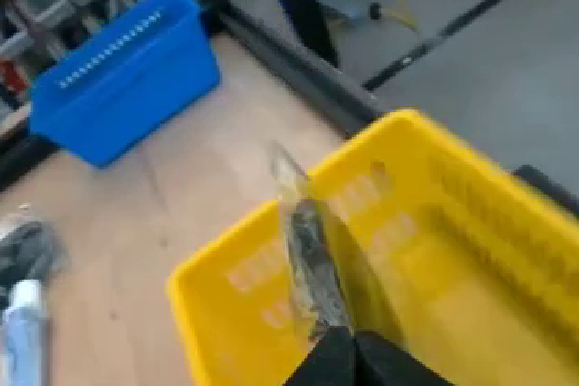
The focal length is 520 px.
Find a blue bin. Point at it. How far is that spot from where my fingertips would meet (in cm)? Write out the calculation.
Where the fingertips would meet: pixel (347, 349), depth ≈ 10.9 cm
Blue bin: pixel (132, 76), depth ≈ 36.8 cm
Forward = object depth - fingertip depth = 36.8 - 10.9 = 25.9 cm
Right of the fingertips ≈ -12.9 cm
Down from the fingertips ≈ -15.2 cm
Straight-line distance = sqrt(forward^2 + right^2 + down^2) = sqrt(25.9^2 + (-12.9)^2 + (-15.2)^2) = 32.7 cm
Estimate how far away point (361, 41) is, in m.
2.106
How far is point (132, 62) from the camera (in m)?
0.360
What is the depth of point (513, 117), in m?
1.414
